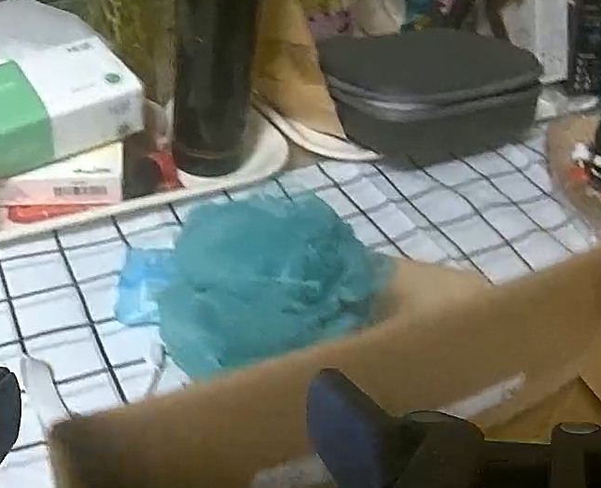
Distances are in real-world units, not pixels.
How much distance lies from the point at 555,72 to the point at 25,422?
67.8cm

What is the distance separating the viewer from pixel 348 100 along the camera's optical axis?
586mm

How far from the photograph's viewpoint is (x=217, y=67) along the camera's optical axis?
51.9 centimetres

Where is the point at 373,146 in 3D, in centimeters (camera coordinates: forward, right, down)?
(60.1, 6.5, -8.4)

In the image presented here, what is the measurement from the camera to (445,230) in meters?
0.55

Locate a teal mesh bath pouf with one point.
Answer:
(265, 284)

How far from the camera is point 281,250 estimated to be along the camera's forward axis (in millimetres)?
335

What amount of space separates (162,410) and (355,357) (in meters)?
0.07

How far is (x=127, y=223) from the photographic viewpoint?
512 mm

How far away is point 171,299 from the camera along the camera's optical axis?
14.14 inches

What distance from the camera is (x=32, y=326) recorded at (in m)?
0.42

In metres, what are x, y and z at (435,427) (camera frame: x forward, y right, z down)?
(0.105, 0.022, 0.029)

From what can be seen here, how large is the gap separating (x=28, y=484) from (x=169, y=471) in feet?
0.56

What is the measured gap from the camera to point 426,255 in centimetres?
52.5

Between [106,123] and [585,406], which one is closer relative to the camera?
[585,406]

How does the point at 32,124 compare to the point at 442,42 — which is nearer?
the point at 32,124

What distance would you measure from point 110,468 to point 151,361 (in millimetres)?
223

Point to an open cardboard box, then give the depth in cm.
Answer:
(436,345), 23.9 cm
